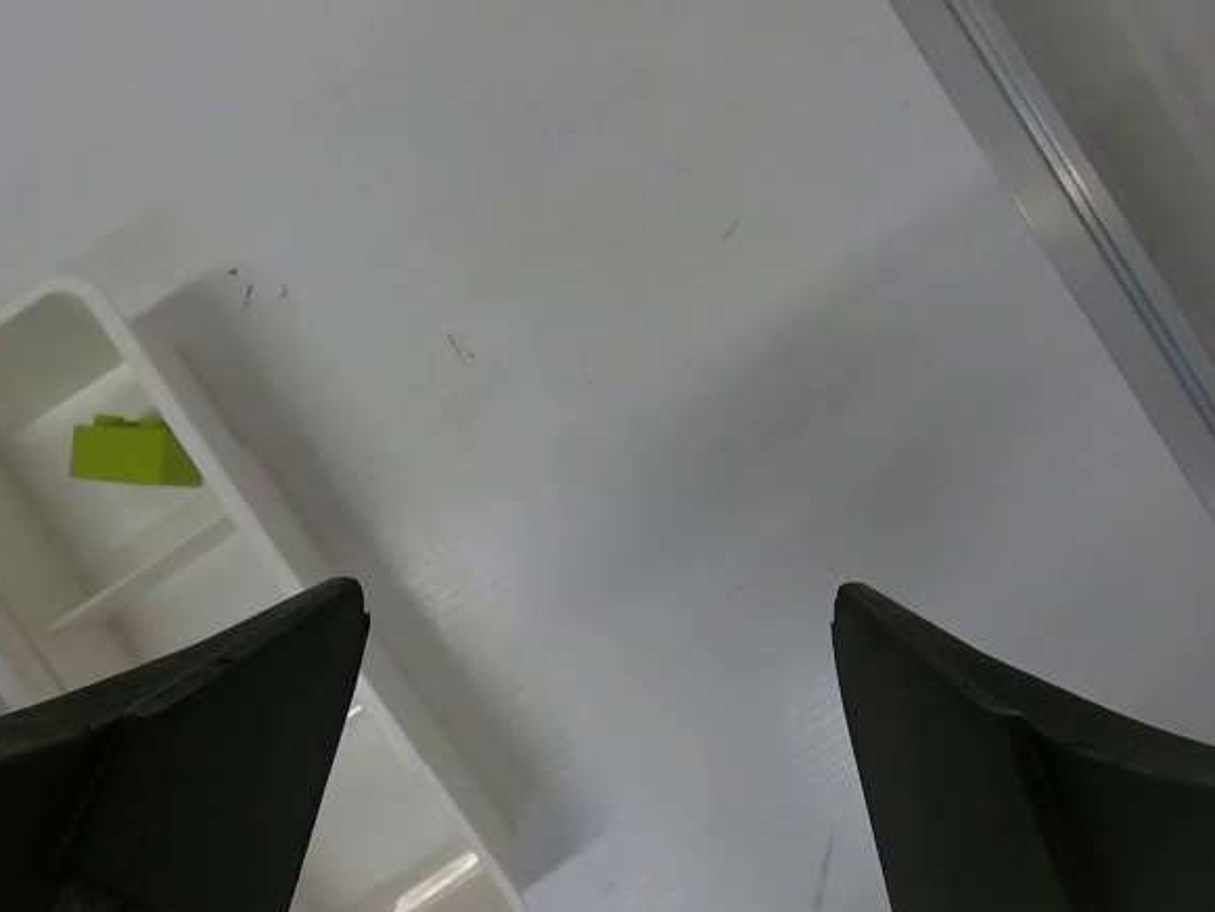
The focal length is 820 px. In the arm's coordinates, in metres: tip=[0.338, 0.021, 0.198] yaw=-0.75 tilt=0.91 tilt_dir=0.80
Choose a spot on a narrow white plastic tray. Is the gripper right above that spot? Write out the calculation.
Narrow white plastic tray: pixel (72, 580)
Going straight down, the gripper lands at: (603, 559)
Gap right in the image ≈ -0.206 m
Gap up in the image ≈ -0.009 m
Image right, in the arm's axes = (cos(yaw), sin(yaw)) = (cos(-0.75), sin(-0.75)) = (0.732, -0.682)
Image up, in the arm's axes = (-sin(yaw), cos(yaw)) = (0.682, 0.732)
Move = gap right × image right + gap up × image up = -0.206 × (0.732, -0.682) + (-0.009) × (0.682, 0.732) = (-0.157, 0.134) m
Target = tip + move = (0.338, 0.021) + (-0.157, 0.134) = (0.181, 0.155) m
Distance to move = √((-0.157)² + 0.134²) = 0.206 m
Lined up (within 0.02 m)? 0.206 ≥ 0.02, so no
